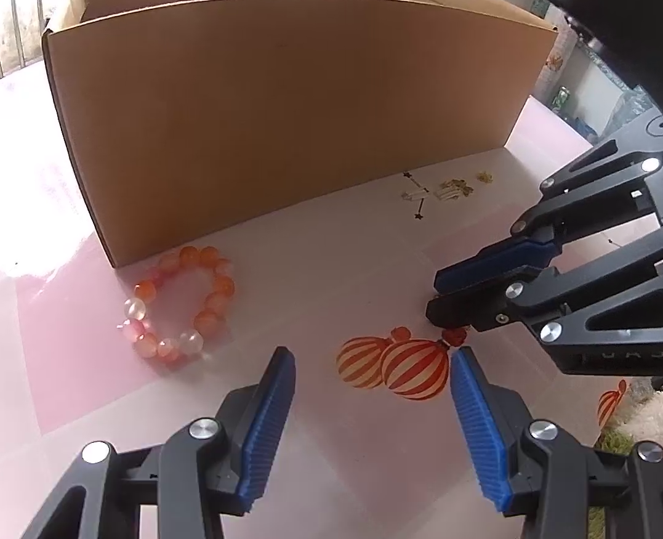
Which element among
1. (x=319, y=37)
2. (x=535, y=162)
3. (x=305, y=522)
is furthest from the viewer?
(x=535, y=162)

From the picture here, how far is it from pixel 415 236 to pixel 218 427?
0.15 metres

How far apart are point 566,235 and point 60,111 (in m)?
0.20

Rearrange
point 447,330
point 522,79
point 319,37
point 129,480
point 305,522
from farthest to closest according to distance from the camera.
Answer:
point 522,79 → point 447,330 → point 319,37 → point 305,522 → point 129,480

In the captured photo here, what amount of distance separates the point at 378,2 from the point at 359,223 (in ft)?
0.37

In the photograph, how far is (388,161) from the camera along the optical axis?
221mm

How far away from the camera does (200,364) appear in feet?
0.47

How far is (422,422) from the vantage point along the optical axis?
138mm

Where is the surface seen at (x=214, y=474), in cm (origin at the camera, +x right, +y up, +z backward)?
(-2.6, -4.3, -7.0)

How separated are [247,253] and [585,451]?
15.9cm

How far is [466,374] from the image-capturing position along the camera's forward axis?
0.10m

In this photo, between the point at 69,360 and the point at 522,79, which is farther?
the point at 522,79

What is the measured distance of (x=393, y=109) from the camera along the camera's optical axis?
0.19 meters

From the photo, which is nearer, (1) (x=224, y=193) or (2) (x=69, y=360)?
(2) (x=69, y=360)

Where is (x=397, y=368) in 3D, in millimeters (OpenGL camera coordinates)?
(27, -41, -152)

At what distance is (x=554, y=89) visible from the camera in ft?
4.27

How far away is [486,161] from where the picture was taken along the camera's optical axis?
0.877 feet

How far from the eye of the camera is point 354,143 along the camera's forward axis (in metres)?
0.19

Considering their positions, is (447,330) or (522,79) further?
(522,79)

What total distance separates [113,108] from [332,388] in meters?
0.13

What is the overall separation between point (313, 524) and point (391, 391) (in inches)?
2.42

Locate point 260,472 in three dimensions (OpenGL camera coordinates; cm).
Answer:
(-1.7, -4.7, -7.9)

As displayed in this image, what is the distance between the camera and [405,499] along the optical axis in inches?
4.63
